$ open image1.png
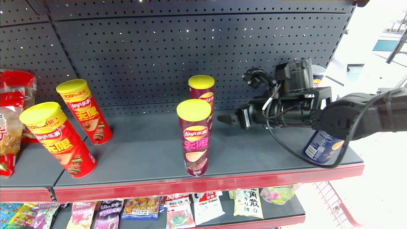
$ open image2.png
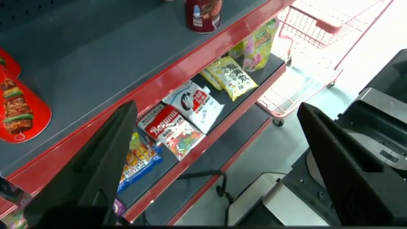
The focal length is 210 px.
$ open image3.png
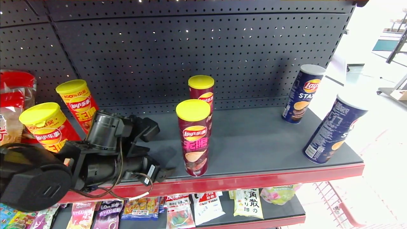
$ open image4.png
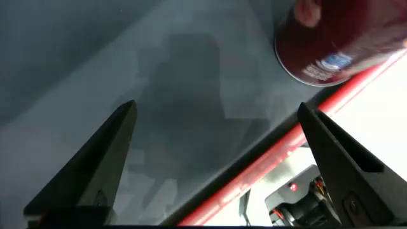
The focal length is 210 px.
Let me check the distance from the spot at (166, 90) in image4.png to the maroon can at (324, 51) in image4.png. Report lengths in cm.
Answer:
Approximately 10.9 cm
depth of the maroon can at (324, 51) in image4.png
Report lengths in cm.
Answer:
Approximately 11.5 cm
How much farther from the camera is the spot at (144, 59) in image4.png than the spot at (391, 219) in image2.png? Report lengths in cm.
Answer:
10.6 cm
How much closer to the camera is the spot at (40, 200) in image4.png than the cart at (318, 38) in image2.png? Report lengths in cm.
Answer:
74.6 cm
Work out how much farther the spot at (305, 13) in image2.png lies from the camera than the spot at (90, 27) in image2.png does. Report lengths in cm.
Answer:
Approximately 37.5 cm
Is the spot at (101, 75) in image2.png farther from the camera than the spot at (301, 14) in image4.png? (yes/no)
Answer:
Yes
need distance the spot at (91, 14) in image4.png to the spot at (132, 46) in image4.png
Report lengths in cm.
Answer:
Approximately 4.8 cm
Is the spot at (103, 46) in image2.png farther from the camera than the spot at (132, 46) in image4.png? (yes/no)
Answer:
Yes
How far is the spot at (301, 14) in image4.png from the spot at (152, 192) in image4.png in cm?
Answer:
Approximately 15.1 cm
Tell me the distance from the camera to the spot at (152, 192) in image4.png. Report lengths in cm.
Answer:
Approximately 15.5 cm
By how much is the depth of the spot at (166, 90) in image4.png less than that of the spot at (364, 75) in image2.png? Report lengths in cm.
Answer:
139.7 cm
